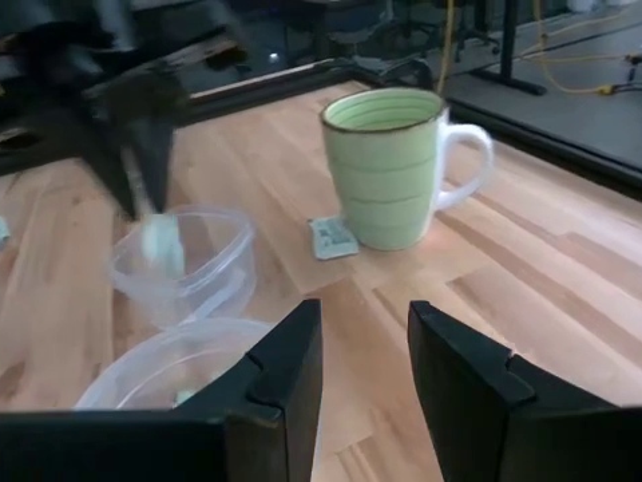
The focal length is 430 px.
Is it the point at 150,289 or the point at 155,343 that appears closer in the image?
the point at 155,343

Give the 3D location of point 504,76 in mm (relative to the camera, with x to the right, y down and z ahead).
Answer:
(1458, -1298, 3387)

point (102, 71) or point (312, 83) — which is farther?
point (312, 83)

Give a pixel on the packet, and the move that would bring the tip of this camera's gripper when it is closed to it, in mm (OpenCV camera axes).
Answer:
(162,244), offset (-122, -17, 193)

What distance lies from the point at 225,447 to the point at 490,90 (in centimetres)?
377.4

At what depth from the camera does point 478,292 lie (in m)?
0.284

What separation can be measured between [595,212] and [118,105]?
34.8cm

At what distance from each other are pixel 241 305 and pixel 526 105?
3.251m

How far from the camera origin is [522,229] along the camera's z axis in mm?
334

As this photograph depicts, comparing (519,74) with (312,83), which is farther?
(519,74)

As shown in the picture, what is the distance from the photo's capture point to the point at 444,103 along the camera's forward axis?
296 mm

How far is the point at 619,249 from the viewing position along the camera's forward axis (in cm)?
29.9

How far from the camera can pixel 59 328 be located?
12.53 inches

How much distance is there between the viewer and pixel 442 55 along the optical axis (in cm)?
381.6

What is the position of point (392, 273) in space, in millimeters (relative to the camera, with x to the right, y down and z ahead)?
(52, 24, 312)

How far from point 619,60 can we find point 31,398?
4387 millimetres

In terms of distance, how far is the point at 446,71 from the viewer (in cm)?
363.9

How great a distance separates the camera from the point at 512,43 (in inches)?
132.46
